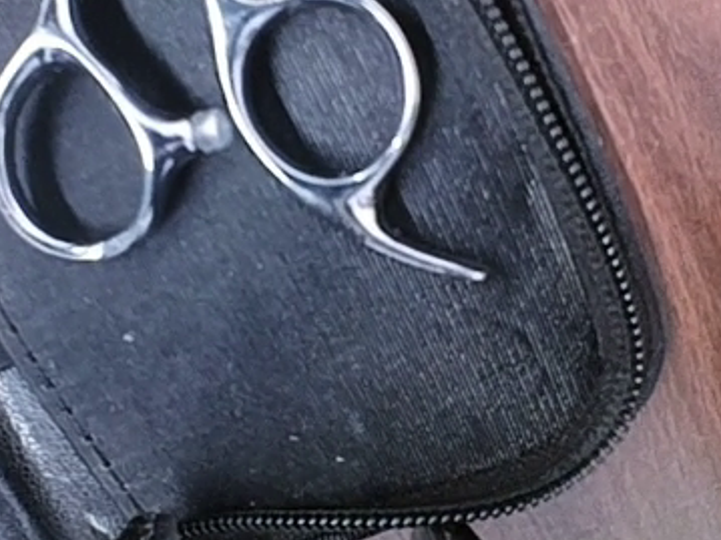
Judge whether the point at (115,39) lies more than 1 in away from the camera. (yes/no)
yes
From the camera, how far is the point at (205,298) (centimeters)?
It's 9.0 cm away.
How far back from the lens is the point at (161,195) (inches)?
Looks like 3.3 in.
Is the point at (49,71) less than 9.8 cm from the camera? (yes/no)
yes
